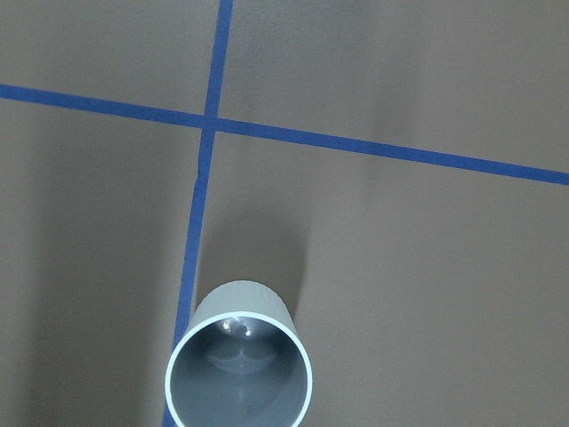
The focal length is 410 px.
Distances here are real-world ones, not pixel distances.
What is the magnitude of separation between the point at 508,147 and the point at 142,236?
30.3 centimetres

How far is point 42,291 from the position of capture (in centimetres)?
31.2

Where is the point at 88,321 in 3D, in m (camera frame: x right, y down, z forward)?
(-0.152, 0.084, 0.316)

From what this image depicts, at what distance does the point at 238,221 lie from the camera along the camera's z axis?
323 millimetres

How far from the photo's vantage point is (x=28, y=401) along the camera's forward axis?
0.315 metres

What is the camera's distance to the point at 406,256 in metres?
0.337

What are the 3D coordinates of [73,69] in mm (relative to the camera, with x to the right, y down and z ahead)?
(-158, -106, 305)

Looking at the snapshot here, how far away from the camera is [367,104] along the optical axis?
0.327 metres

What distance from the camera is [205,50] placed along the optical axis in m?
0.313

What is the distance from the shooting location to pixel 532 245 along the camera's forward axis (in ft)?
1.136

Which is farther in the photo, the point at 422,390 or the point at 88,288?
the point at 422,390

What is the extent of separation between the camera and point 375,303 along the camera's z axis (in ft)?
1.105

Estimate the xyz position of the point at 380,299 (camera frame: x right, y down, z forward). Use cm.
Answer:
(7.7, 7.1, 33.7)

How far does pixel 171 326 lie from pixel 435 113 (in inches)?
10.64

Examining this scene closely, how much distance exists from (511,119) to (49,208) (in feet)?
1.222

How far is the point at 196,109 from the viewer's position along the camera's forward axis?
315 mm

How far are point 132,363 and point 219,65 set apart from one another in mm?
241

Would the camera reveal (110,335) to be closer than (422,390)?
Yes

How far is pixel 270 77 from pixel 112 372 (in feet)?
0.853

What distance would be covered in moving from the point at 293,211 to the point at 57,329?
20.3cm

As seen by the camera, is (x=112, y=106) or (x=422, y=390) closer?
(x=112, y=106)
